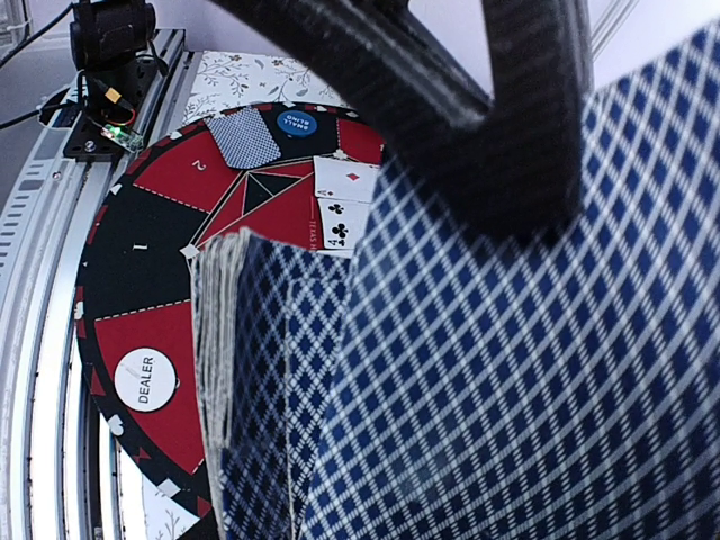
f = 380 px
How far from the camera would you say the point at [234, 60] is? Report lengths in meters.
About 0.478m
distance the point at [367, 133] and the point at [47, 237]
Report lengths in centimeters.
About 37.9cm
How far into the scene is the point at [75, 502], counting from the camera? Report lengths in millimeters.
About 177mm
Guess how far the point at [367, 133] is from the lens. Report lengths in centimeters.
About 46.3cm
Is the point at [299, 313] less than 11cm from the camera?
Yes
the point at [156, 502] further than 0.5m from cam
No
